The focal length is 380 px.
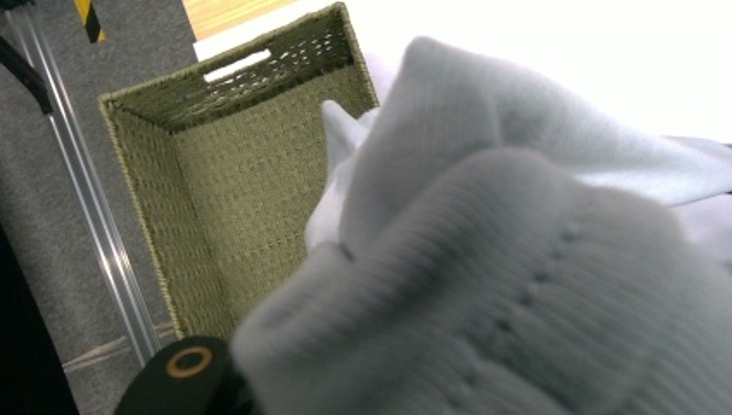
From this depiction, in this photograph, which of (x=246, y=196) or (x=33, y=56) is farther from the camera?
(x=33, y=56)

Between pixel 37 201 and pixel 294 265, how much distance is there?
3.861 feet

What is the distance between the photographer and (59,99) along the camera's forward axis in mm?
1139

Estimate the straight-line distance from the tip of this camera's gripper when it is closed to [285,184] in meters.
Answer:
0.367

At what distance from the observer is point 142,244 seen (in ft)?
3.762

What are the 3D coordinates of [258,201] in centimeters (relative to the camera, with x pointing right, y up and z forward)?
(-13.4, 0.8, 46.3)

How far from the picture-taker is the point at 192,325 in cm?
37.6

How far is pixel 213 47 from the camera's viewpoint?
1.567 feet

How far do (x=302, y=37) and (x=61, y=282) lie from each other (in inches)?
49.28

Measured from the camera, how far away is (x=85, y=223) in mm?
1148

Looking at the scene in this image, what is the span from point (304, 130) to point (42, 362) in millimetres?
1087

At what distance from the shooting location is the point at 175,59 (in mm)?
1132

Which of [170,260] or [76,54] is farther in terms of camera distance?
[76,54]

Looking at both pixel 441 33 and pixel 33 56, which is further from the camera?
pixel 33 56

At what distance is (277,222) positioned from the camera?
1.515ft

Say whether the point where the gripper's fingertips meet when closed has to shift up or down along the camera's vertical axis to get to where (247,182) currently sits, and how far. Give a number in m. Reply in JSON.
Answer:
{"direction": "up", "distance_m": 0.039}

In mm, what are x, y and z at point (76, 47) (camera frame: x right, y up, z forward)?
(-893, 494, 1146)

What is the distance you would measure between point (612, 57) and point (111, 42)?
1.322 m

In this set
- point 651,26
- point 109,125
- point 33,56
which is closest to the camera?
point 109,125

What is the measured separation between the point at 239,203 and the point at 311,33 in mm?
217

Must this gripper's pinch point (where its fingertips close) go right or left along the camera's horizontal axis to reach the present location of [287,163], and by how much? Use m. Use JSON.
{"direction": "left", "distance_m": 0.107}

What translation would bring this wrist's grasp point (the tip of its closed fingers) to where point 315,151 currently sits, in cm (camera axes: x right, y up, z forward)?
(-7.2, 7.7, 34.7)

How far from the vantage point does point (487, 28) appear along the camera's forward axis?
1.487ft

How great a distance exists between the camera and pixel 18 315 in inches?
39.34

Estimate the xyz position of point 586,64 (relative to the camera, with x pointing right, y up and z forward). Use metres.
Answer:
(0.264, 0.172, 0.447)

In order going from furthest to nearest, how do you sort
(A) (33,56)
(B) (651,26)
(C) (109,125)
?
(A) (33,56), (B) (651,26), (C) (109,125)

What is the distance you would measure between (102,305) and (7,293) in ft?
0.730
